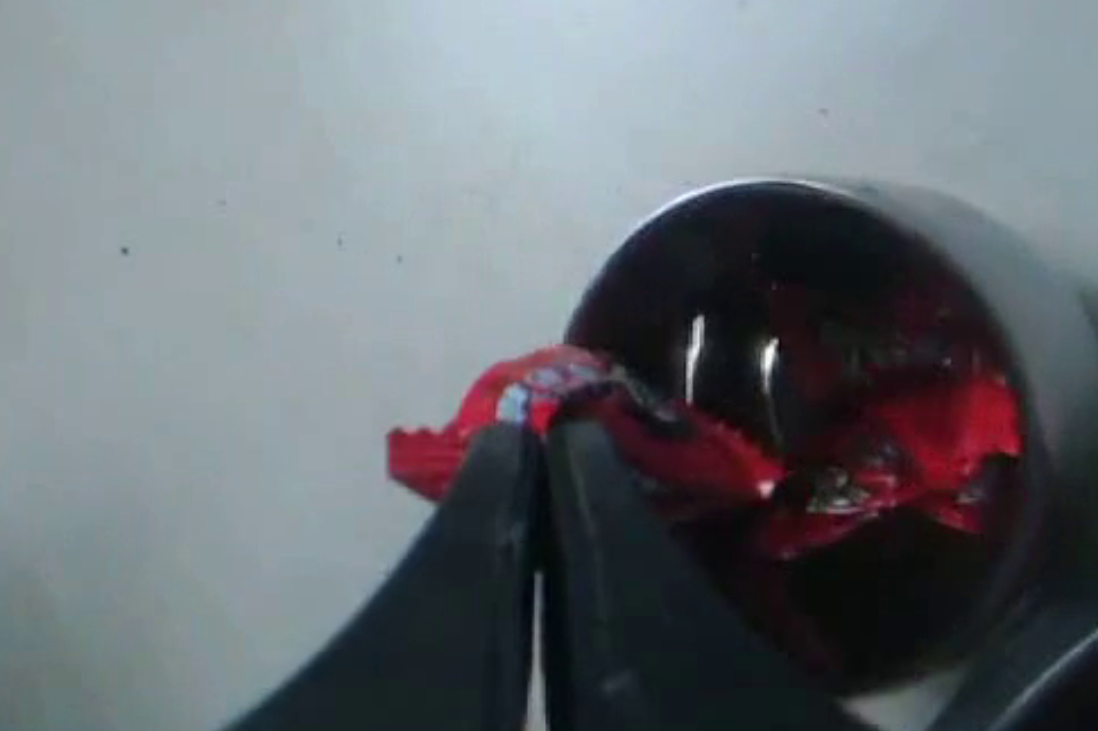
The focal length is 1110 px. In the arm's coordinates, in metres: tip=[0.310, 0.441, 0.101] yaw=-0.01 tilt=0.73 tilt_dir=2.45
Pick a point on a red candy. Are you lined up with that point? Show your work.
Red candy: at (510, 410)
Going straight down, the gripper lands at: (813, 430)
Error right in the image ~ -0.002 m
Error up in the image ~ 0.010 m
Image right, in the arm's axes = (cos(yaw), sin(yaw)) = (cos(-0.01), sin(-0.01)) = (1.000, -0.010)
Image up, in the arm's axes = (-sin(yaw), cos(yaw)) = (0.010, 1.000)
Move = error right * image right + error up * image up = -0.002 * (1.000, -0.010) + 0.010 * (0.010, 1.000) = (-0.002, 0.010) m
New position = tip + move = (0.310, 0.441) + (-0.002, 0.010) = (0.308, 0.451) m
Length of the move = sqrt((-0.002)**2 + 0.010**2) = 0.010 m
Lined up (within 0.02 m)? 0.010 < 0.02, so yes
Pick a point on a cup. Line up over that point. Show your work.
Cup: at (1040, 304)
Going straight down, the gripper lands at: (813, 430)
Error right in the image ~ 0.039 m
Error up in the image ~ 0.022 m
Image right, in the arm's axes = (cos(yaw), sin(yaw)) = (cos(-0.01), sin(-0.01)) = (1.000, -0.010)
Image up, in the arm's axes = (-sin(yaw), cos(yaw)) = (0.010, 1.000)
Move = error right * image right + error up * image up = 0.039 * (1.000, -0.010) + 0.022 * (0.010, 1.000) = (0.039, 0.022) m
New position = tip + move = (0.310, 0.441) + (0.039, 0.022) = (0.349, 0.463) m
Length of the move = sqrt(0.039**2 + 0.022**2) = 0.045 m
Already lined up (within 0.02 m)? 0.045 >= 0.02, so no
